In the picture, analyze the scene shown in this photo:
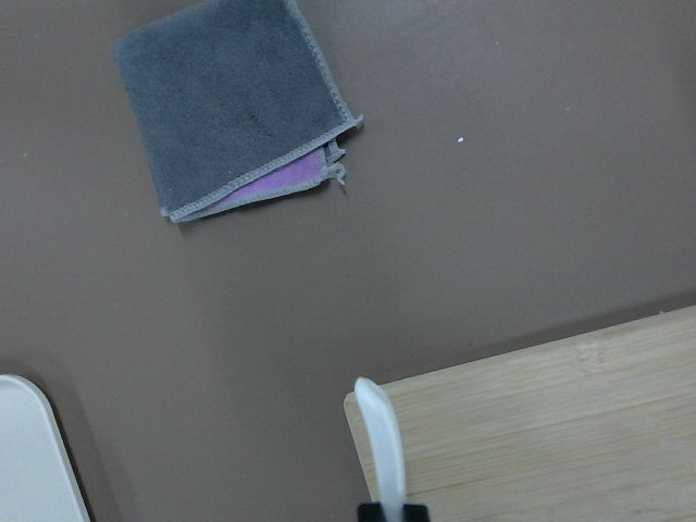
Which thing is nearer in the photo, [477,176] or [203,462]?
[477,176]

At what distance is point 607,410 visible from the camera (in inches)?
10.92

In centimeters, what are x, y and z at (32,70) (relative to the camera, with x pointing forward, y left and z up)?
(34.0, 21.5, 12.9)

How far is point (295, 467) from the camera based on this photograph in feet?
1.074

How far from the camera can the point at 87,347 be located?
1.136 ft

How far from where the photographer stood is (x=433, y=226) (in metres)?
0.304

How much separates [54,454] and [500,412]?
306mm

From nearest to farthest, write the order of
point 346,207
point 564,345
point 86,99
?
point 564,345
point 346,207
point 86,99

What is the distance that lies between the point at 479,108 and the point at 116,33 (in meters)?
0.239

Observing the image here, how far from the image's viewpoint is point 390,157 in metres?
0.306

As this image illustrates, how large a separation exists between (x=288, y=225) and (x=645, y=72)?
0.733ft

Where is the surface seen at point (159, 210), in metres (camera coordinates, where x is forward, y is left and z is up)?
(0.331, 0.125, 0.032)

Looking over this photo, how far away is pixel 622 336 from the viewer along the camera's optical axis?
275 millimetres

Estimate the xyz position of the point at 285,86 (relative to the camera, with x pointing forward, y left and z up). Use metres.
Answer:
(0.304, 0.039, 0.105)

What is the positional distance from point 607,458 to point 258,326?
218mm

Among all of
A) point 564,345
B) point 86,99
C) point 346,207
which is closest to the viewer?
point 564,345

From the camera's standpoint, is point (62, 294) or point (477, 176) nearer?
point (477, 176)

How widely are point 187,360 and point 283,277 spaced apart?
8.7cm

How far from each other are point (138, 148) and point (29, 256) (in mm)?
111

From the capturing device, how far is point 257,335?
32.6cm

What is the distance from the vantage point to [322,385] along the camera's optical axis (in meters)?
0.321

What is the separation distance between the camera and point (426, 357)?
1.015ft

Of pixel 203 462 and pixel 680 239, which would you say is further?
pixel 203 462
